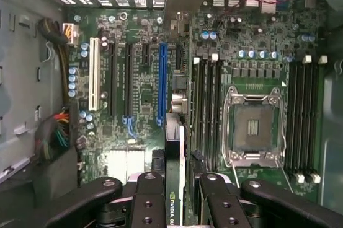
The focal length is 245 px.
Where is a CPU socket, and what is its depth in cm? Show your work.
Position in the image: (252, 126)
Edge pixels: (253, 94), (253, 163)
Size in pixels = 163 - 94 = 69 px
Physical size ~ 8.6 cm
Depth = focal length * physical size / size in pixels = 245 * 8.6 / 69 = 30.5 cm
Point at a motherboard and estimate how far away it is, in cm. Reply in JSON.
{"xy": [141, 92], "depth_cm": 30.2}
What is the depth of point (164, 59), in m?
0.295
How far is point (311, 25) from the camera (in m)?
0.305
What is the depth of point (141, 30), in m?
0.299
